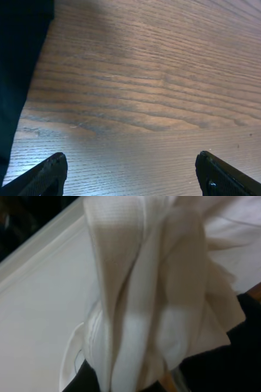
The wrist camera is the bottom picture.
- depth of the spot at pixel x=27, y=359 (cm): 32.6
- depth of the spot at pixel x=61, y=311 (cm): 29.9
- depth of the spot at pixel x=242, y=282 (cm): 42.0
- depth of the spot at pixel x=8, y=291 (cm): 25.3
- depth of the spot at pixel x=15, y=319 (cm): 27.8
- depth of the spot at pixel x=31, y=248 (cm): 24.6
